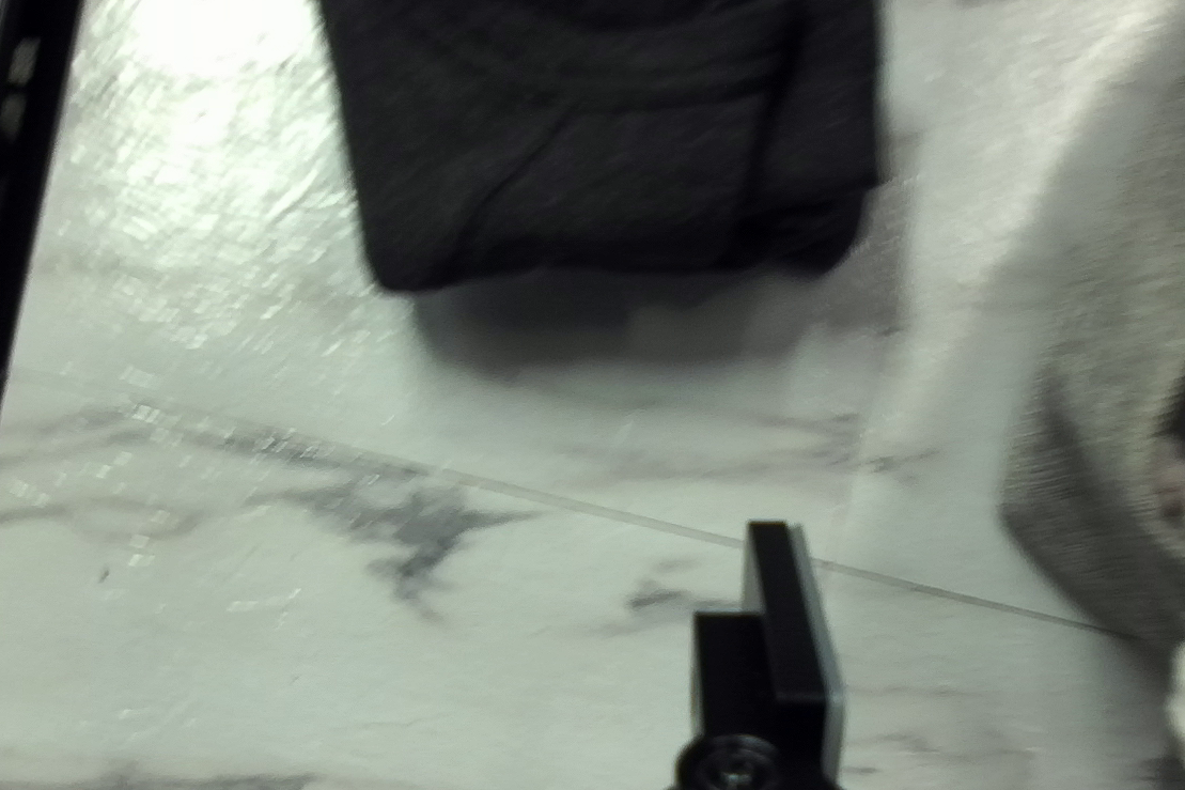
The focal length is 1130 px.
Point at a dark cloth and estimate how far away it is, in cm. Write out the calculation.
Location: (611, 114)
Edge pixels: (345, 129), (874, 129)
Size in the image = 874 - 345 = 529 px
Actual size ~ 16.6 cm
Distance from the camera = focal length * actual size / size in the image = 1130 * 16.6 / 529 = 35.5 cm
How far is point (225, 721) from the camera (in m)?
0.412
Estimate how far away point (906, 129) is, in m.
0.412
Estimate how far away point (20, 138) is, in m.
0.404
